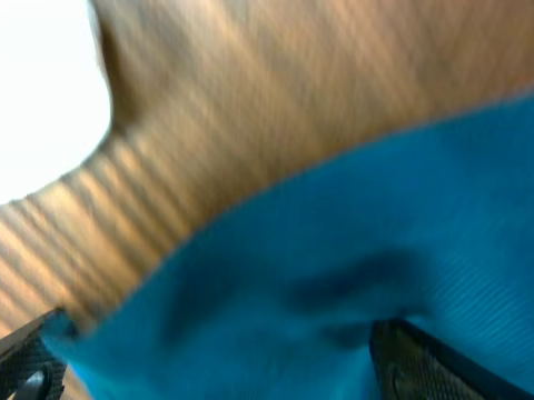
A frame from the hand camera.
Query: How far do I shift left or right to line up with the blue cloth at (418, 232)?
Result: That's 4.7 cm to the right.
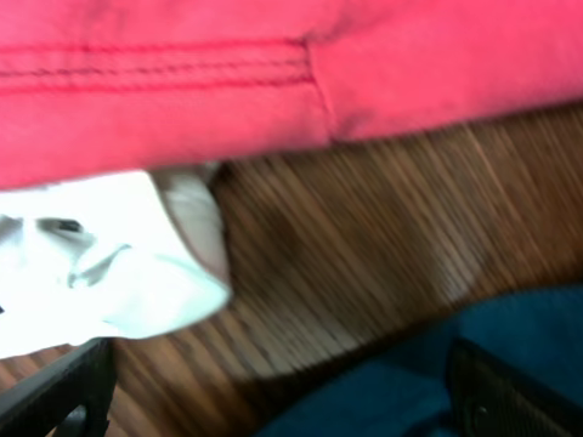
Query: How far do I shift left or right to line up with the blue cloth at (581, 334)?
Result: That's 6.9 cm to the right.
